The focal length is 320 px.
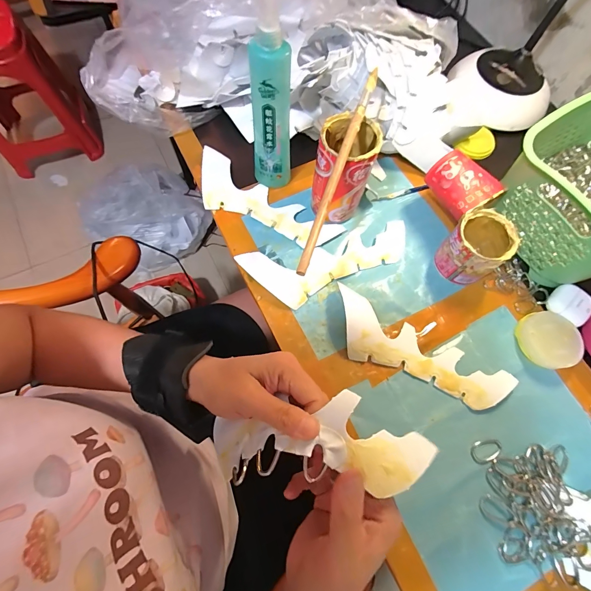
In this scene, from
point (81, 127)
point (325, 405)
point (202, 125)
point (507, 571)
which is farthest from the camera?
point (81, 127)

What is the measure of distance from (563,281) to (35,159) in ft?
5.45

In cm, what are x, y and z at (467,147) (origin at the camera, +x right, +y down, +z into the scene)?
(26.0, -22.4, 48.9)

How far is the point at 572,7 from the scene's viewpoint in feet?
1.48

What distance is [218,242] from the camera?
129.3cm

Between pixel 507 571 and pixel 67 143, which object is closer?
pixel 507 571

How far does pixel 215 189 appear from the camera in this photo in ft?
1.46

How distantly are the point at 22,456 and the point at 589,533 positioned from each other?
0.48 meters

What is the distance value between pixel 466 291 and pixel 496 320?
0.05 metres

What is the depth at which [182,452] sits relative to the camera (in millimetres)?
360

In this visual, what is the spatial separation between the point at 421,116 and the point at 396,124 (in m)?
0.03

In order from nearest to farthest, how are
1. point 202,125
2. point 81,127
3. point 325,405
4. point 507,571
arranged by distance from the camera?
point 325,405 → point 507,571 → point 202,125 → point 81,127

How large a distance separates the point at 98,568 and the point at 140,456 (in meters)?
0.07

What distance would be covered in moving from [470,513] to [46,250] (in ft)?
4.98

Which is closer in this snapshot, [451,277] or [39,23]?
[451,277]

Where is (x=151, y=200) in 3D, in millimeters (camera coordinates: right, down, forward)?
(-500, -331, 1122)

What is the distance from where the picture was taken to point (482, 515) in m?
0.33

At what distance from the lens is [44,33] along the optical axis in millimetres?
1332

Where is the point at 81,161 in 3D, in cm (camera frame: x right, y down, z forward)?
(-87.4, -54.8, 132.2)

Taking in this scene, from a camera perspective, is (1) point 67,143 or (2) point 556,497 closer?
(2) point 556,497

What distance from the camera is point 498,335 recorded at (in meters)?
0.40

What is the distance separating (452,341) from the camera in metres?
0.39

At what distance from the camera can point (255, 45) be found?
0.968ft
